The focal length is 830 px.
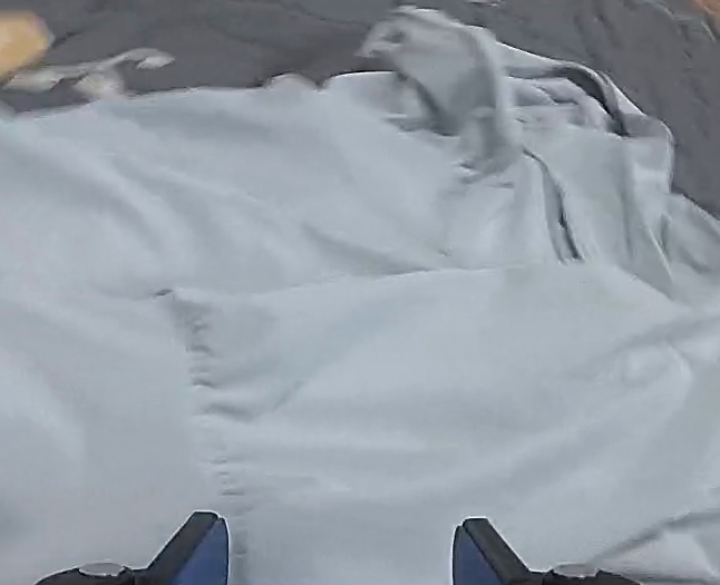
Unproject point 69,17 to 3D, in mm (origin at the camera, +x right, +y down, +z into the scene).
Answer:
(-142, -137, 380)

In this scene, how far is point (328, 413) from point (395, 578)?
0.145 feet

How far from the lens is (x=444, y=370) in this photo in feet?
0.71

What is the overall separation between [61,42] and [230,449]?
24.7 cm

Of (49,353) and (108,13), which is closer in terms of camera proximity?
(49,353)

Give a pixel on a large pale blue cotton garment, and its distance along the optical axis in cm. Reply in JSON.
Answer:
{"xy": [429, 378], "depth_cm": 21.6}

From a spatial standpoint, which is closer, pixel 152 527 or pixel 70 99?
pixel 152 527

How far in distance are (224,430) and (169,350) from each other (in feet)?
0.09

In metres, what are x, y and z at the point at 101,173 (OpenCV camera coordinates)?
(-0.081, -0.038, 0.255)

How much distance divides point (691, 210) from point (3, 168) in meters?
0.35

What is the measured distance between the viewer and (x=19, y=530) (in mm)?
159

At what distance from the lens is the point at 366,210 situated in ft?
1.02

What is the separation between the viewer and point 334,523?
0.618ft

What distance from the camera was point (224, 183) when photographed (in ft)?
0.94

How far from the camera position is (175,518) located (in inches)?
6.97

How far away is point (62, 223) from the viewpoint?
230mm

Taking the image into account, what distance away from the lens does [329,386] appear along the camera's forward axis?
0.691 ft

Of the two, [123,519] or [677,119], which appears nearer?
[123,519]
